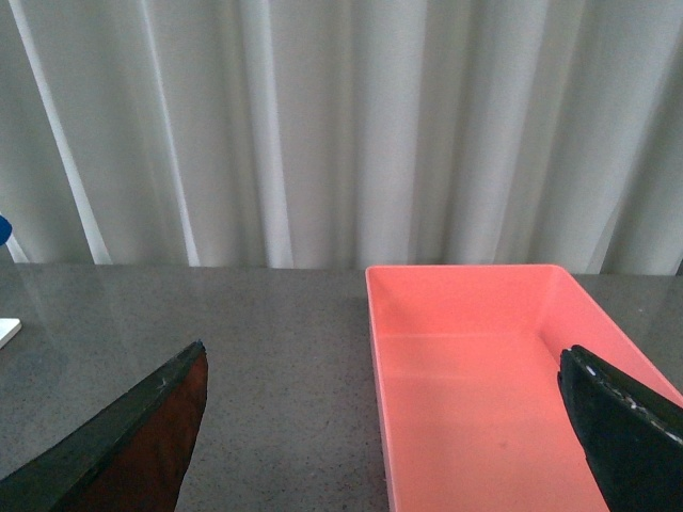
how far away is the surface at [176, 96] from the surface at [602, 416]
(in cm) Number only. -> 61.8
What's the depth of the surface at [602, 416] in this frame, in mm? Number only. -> 85
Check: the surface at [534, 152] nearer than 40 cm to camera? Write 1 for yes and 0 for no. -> 0
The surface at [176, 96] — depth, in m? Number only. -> 0.575
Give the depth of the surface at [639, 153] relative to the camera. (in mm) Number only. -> 590
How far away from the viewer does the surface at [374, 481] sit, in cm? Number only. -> 37.6
